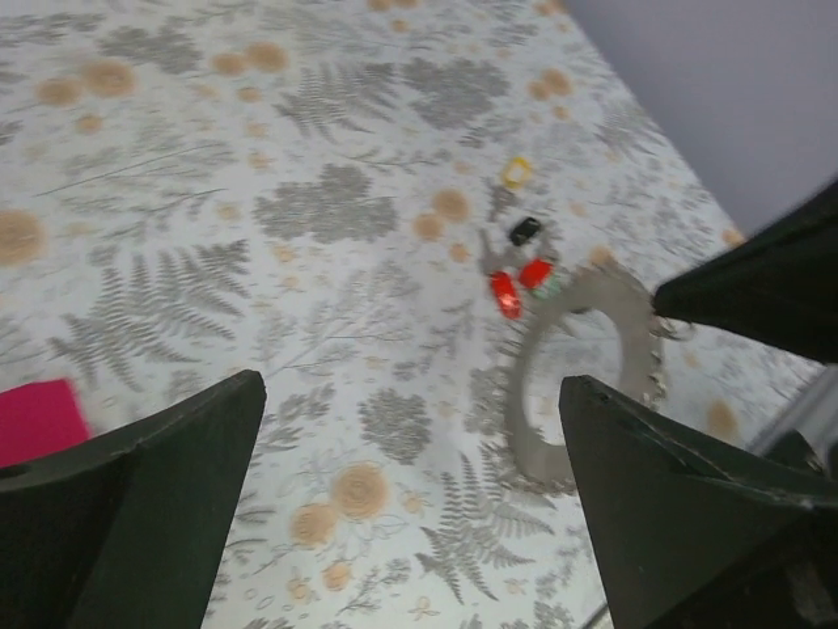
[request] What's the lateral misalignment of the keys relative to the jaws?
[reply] Roughly 8.3 centimetres to the right.
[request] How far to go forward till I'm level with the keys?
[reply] About 24.8 centimetres.
